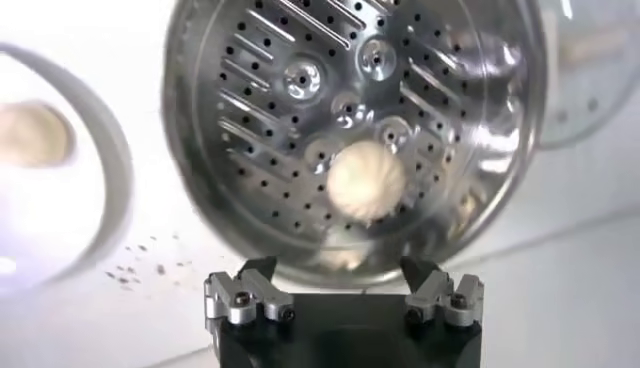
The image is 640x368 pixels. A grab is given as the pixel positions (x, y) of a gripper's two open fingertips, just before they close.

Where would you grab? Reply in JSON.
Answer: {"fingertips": [[330, 211], [396, 146]]}

